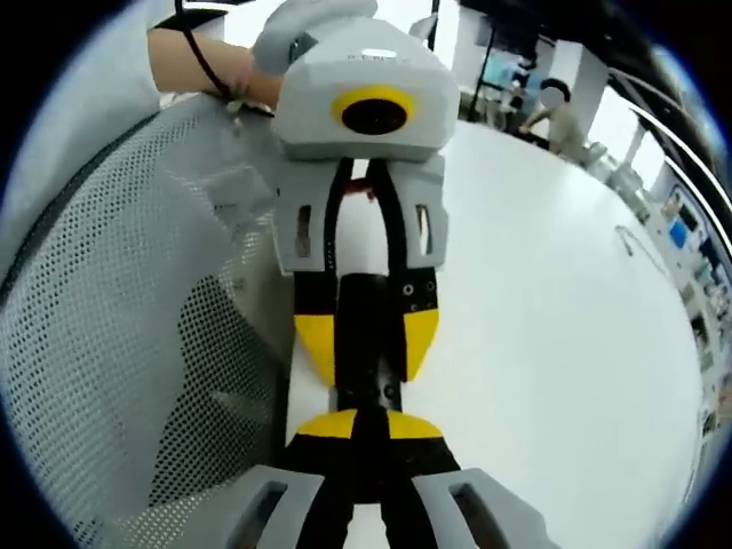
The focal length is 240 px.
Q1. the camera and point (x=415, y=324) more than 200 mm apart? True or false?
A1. false

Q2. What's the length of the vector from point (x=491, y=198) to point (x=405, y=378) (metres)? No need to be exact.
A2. 0.28 m

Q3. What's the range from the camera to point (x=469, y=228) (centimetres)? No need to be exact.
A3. 24 cm

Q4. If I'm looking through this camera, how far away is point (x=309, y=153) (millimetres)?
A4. 98 mm

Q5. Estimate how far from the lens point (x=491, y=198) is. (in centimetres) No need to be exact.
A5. 28 cm

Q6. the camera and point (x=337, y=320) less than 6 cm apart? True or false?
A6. false

